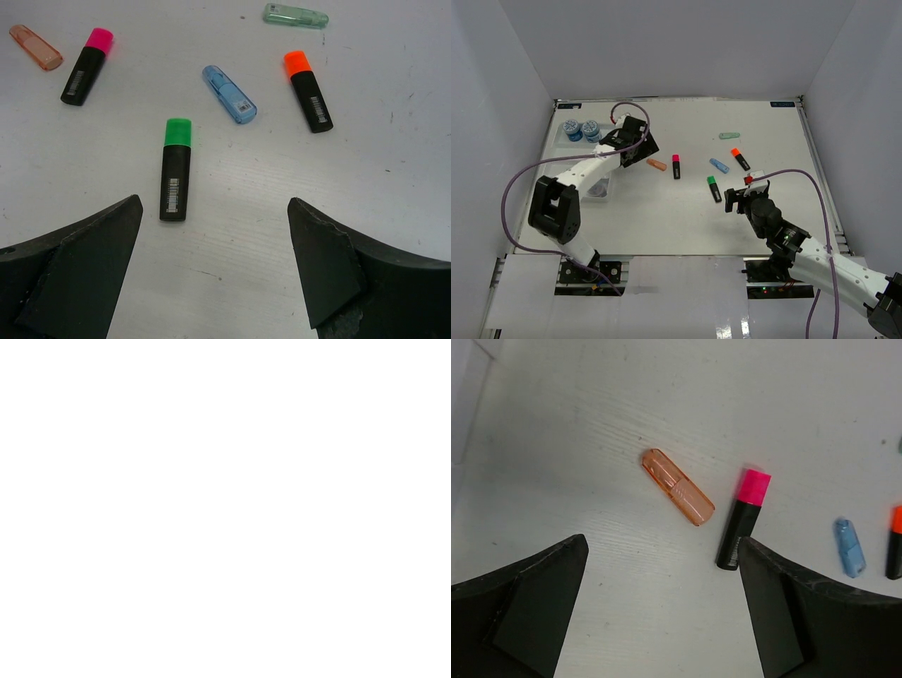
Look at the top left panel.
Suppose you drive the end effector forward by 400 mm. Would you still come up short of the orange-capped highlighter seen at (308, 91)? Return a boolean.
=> false
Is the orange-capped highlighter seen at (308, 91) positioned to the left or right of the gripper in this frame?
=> right
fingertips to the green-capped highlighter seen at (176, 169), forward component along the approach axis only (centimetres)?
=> roughly 9 cm
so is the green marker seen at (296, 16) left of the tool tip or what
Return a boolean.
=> false
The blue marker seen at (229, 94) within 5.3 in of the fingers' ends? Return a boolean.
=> false
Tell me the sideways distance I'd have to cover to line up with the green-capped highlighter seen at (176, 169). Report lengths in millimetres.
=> 42 mm to the left
